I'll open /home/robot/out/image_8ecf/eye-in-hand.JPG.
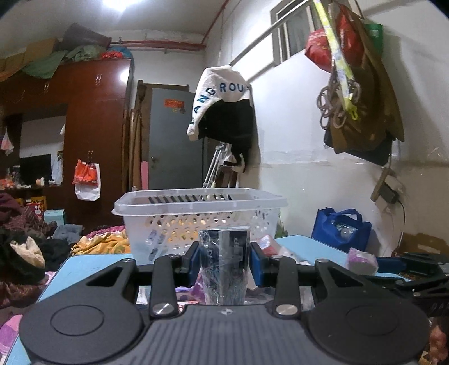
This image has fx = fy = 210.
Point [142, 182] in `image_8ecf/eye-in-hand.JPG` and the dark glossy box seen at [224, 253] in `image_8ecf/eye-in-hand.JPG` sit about 9 feet from each other.
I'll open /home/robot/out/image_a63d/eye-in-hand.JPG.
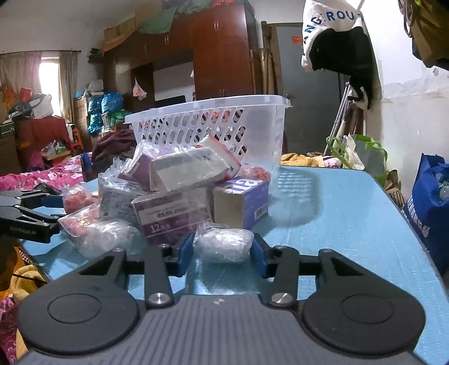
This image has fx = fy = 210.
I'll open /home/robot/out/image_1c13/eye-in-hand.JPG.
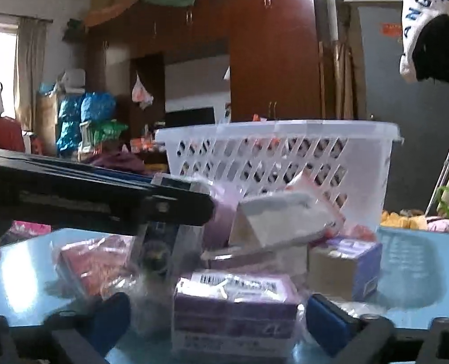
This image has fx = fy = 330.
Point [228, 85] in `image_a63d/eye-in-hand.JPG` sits 8 feet from the camera.
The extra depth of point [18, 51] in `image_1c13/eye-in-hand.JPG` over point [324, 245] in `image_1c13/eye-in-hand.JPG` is 10 feet.
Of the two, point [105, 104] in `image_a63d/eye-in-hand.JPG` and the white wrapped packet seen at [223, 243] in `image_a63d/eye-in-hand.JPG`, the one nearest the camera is the white wrapped packet seen at [223, 243] in `image_a63d/eye-in-hand.JPG`.
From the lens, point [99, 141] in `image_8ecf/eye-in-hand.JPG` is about 7 feet away.
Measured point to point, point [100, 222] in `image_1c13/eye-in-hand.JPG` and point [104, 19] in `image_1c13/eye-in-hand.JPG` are 13 feet apart.
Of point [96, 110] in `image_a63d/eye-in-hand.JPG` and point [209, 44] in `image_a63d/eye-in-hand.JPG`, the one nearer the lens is point [209, 44] in `image_a63d/eye-in-hand.JPG`.
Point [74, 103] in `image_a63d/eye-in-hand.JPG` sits 9 feet from the camera.
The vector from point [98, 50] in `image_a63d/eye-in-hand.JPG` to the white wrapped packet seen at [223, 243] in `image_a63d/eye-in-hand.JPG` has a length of 15 feet.
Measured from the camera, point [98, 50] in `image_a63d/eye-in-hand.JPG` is 9 feet away.
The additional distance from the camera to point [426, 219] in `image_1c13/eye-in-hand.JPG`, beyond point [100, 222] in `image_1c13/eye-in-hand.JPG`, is 3 feet.
